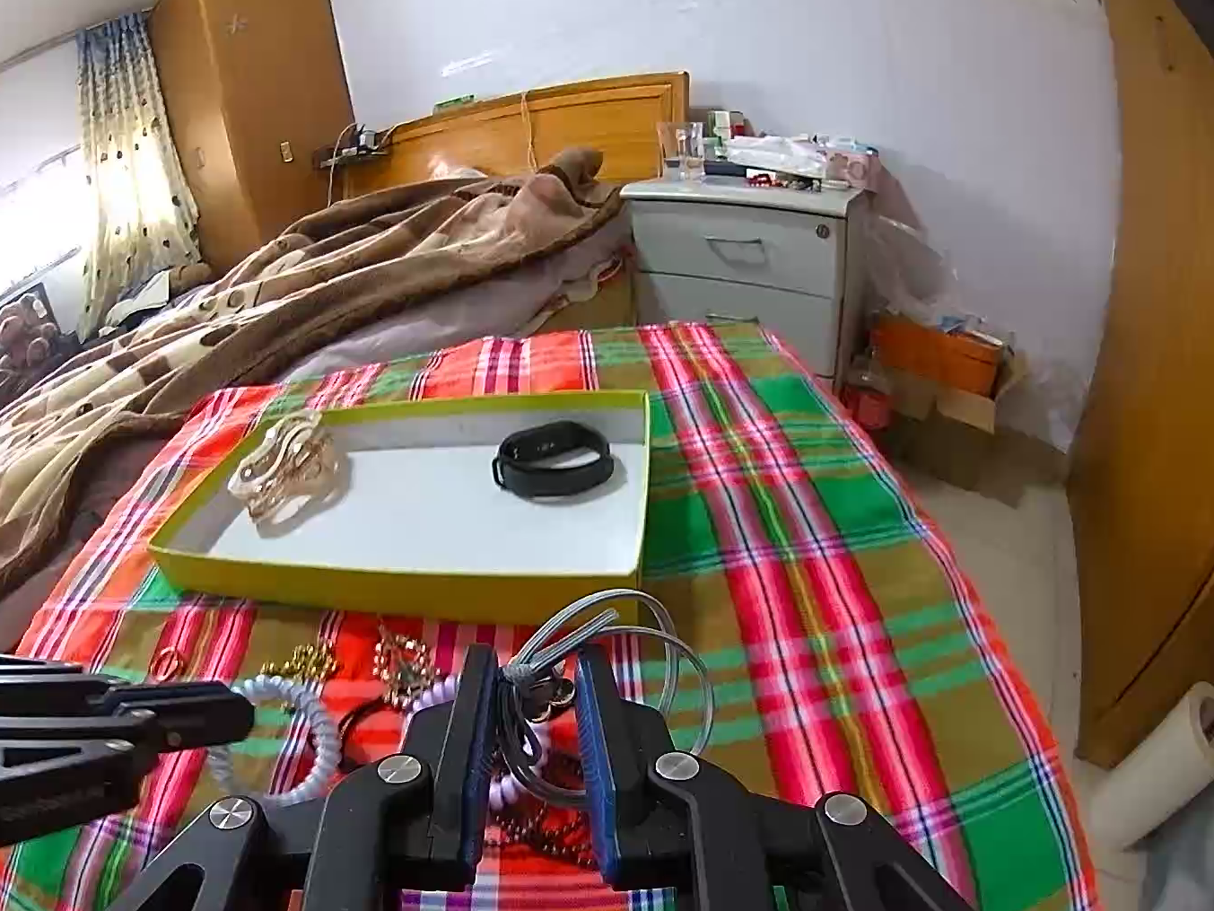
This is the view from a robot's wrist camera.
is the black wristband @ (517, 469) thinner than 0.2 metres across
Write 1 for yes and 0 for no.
1

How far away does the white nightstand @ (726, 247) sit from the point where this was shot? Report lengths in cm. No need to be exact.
80 centimetres

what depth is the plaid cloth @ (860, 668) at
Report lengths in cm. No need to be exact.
19 centimetres

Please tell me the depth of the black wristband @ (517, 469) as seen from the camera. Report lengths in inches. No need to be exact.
11 inches

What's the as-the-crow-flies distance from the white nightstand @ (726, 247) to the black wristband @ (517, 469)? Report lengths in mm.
751 millimetres

